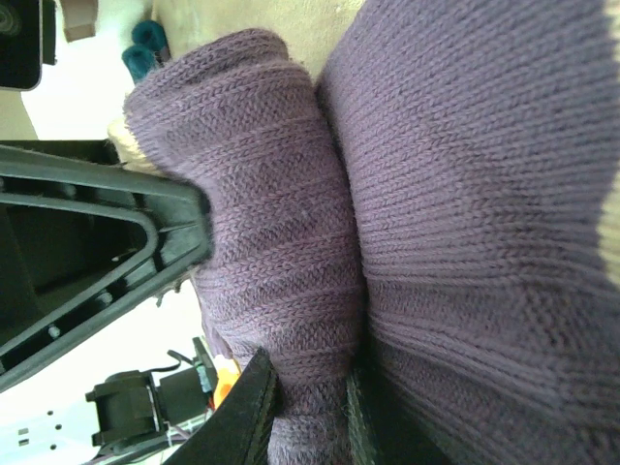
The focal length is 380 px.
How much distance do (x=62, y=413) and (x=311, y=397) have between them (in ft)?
1.612

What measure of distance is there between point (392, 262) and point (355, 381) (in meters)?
0.024

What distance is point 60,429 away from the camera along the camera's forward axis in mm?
428

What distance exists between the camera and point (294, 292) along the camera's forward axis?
3.03 inches

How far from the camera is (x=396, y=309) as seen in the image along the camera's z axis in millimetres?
77

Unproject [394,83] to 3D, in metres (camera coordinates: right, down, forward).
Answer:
(0.015, -0.026, 0.068)

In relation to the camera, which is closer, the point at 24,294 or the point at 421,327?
the point at 421,327

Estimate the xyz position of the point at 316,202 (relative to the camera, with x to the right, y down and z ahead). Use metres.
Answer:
(0.002, -0.006, 0.079)

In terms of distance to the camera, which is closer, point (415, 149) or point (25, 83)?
point (415, 149)

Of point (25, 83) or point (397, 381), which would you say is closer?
point (397, 381)

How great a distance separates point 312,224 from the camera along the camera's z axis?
0.259ft

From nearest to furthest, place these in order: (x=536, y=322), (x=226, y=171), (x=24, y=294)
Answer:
(x=536, y=322) → (x=226, y=171) → (x=24, y=294)

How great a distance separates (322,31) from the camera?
9.4cm

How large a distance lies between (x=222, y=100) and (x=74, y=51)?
29.8 cm

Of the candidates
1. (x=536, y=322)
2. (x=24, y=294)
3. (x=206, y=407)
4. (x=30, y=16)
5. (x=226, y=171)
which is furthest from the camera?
(x=206, y=407)

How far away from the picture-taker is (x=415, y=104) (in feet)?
0.212

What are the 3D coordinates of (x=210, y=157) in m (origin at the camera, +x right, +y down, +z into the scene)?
(-0.019, -0.014, 0.075)

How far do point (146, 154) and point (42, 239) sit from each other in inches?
2.21

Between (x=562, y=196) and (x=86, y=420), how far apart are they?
54.3 cm

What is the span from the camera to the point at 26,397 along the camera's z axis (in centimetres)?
66.6

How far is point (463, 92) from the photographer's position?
57 millimetres

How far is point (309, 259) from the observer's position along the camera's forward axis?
7.8cm
